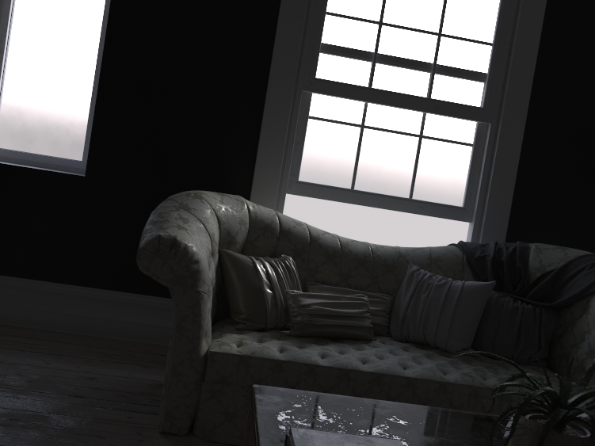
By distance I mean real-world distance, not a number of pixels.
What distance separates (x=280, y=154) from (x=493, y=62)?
1.64 meters

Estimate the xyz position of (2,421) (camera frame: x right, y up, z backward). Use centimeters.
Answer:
(-133, -89, -321)

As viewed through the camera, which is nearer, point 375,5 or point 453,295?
point 453,295

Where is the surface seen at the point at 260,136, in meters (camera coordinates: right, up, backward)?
(-0.25, 0.59, -4.78)

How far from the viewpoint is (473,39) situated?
4924mm

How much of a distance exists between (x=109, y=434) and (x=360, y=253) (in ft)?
6.18

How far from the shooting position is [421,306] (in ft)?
13.4

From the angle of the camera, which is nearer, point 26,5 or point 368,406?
point 368,406

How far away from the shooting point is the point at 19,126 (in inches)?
200

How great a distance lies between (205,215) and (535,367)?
2.02m

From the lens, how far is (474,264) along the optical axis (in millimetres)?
4390

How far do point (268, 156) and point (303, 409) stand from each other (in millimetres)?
2777

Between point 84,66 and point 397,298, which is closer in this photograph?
point 397,298

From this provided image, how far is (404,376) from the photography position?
3.44 m

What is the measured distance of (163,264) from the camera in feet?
10.7

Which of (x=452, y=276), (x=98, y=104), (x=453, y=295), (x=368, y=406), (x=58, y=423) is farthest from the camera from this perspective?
(x=98, y=104)

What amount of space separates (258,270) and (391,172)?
1.54 metres

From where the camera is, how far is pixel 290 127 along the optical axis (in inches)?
191

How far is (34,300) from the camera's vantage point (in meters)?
4.84

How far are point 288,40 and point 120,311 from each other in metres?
2.20

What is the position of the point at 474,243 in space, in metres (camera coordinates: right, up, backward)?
(1.16, -0.13, -4.55)

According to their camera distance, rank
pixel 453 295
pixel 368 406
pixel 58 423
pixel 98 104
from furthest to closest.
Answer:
pixel 98 104 > pixel 453 295 > pixel 58 423 > pixel 368 406

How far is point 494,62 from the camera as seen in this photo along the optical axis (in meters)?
4.92
